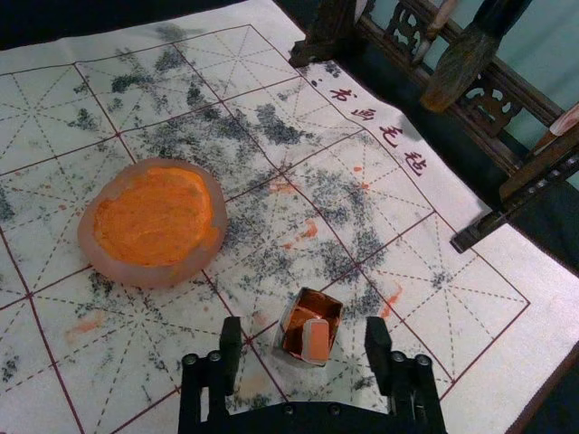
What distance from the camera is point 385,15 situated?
0.409m

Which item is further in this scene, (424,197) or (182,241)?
(424,197)

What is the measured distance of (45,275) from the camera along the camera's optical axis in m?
0.228

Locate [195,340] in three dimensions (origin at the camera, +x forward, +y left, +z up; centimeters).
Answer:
(22.2, 5.7, -7.7)

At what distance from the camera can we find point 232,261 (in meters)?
0.255

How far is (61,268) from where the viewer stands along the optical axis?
0.232 metres

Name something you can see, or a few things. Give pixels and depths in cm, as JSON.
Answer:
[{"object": "dish", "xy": [155, 221], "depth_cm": 24.6}, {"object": "box", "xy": [309, 312], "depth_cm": 21.1}, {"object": "block", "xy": [316, 340], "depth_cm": 16.3}]

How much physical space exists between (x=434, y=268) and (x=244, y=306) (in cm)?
15.2

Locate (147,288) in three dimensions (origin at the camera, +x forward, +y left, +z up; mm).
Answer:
(235, 92, -48)

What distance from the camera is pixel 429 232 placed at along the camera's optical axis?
0.978ft

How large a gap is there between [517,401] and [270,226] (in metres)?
0.206

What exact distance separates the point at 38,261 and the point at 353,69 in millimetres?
351

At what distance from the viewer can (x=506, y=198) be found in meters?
0.269

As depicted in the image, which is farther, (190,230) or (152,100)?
(152,100)

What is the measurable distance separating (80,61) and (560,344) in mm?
469

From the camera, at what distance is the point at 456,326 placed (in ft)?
0.844

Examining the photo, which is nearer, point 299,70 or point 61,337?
point 61,337

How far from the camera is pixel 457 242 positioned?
0.293 m
